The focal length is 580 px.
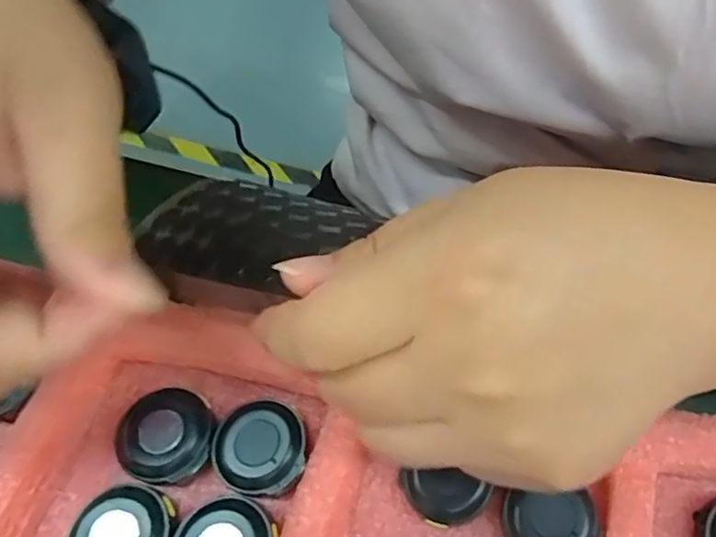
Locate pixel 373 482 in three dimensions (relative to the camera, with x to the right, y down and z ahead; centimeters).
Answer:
(0.6, 7.2, 20.1)

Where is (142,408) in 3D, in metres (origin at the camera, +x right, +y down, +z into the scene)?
(-0.070, 0.046, 0.207)

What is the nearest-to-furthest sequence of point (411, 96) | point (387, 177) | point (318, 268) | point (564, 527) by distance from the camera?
point (318, 268) < point (564, 527) < point (411, 96) < point (387, 177)

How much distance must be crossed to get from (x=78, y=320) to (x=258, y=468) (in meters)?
0.078

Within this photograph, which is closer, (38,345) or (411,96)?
(38,345)

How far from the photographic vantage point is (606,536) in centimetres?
17.8

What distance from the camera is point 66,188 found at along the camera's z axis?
0.153 meters

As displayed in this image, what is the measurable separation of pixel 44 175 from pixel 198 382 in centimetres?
9.8

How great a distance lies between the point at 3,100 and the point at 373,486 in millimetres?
153

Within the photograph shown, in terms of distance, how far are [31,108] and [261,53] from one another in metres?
1.095

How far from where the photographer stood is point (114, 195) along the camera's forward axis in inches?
6.34

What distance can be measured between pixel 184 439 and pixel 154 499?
0.019 m

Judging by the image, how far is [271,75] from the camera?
124.0 centimetres

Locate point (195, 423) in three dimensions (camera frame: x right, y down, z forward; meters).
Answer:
(-0.053, 0.051, 0.207)

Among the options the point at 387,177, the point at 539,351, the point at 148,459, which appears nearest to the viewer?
the point at 539,351

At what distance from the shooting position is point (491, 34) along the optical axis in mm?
205

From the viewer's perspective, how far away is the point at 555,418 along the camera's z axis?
0.424 feet

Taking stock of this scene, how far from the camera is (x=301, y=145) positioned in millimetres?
1319

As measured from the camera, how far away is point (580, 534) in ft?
0.583

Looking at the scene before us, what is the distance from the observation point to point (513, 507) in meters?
0.184

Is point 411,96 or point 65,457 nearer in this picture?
point 65,457

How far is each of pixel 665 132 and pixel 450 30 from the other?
91 millimetres

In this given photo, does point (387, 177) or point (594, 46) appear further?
point (387, 177)
